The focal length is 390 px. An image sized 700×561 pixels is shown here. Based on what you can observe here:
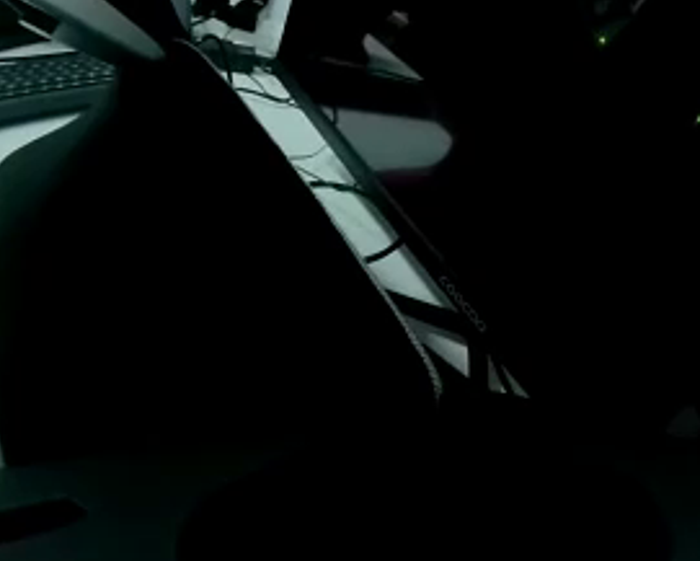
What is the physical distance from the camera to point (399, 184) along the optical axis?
251 millimetres

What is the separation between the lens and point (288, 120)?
0.499 metres

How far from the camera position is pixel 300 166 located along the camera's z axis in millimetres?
443

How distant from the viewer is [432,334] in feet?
1.051

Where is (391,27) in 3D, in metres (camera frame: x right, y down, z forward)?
(0.020, -0.161, 0.215)

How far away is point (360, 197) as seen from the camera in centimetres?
43.2

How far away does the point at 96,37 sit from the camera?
0.143 metres

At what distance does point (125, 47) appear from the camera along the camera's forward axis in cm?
15.3

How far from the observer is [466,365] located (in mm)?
308

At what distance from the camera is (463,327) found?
1.070 ft
